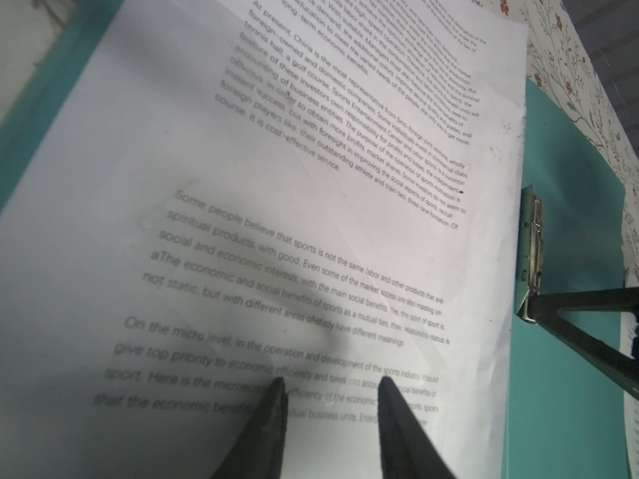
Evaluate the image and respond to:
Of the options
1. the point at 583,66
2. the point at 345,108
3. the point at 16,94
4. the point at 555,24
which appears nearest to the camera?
the point at 16,94

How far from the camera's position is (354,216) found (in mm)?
123

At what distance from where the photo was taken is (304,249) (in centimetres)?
11.0

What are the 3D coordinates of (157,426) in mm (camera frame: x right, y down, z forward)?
(-47, 51, 81)

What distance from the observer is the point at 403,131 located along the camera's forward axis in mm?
146

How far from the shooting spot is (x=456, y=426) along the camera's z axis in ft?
0.446

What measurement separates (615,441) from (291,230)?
1.190 feet

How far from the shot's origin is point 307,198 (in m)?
0.113

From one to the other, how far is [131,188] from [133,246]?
16 mm

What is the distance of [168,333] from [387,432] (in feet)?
0.234

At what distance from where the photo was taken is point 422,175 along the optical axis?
14.9cm

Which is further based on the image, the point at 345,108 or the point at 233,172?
the point at 345,108

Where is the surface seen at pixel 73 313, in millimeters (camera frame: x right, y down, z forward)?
(-66, 19, 75)

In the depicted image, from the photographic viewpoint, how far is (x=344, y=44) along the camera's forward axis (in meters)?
0.133

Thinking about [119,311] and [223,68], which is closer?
[119,311]

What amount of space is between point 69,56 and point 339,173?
94mm

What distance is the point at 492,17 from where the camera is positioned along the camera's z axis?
0.216 m
